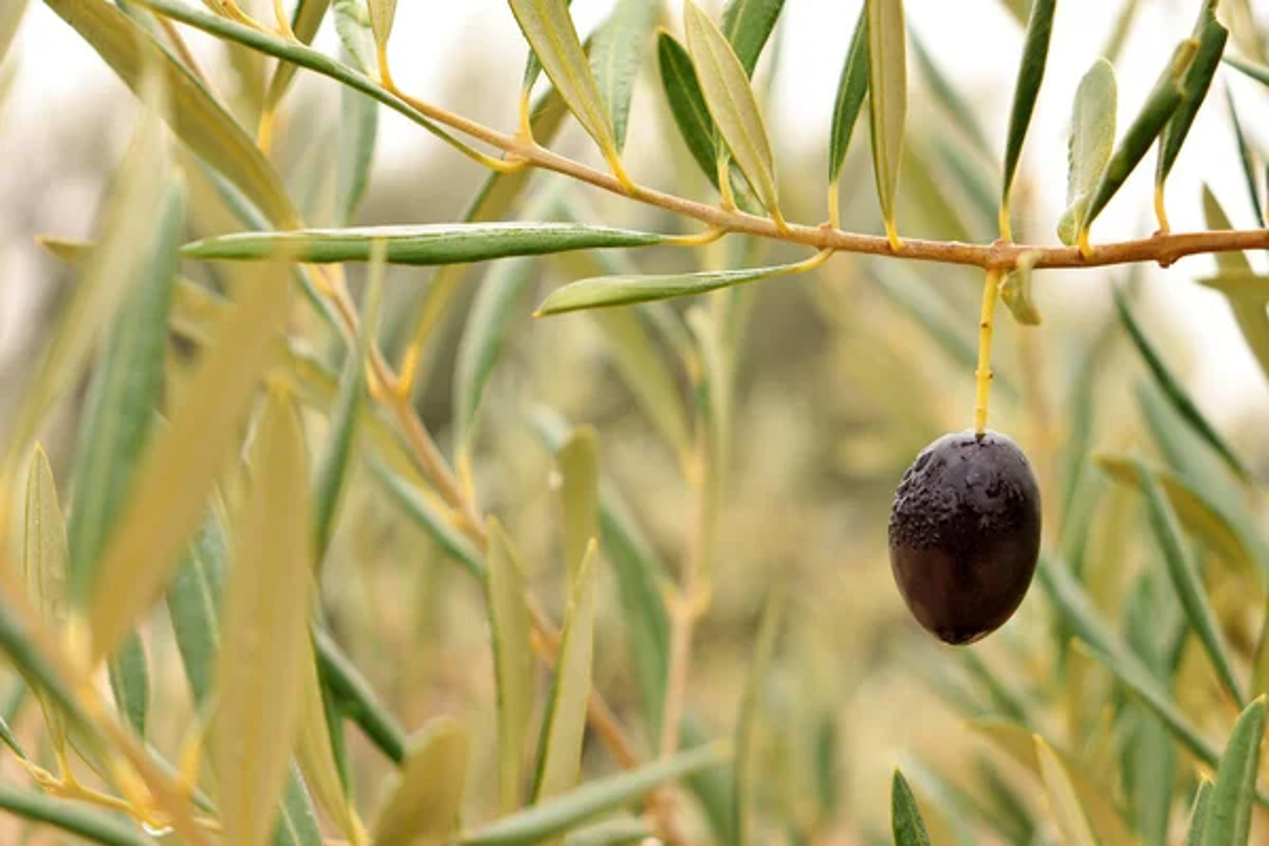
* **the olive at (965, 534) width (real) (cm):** 1.6
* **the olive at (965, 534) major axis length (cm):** 2.3
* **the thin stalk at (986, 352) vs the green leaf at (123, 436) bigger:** green leaf
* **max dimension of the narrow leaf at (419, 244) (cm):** 4.9
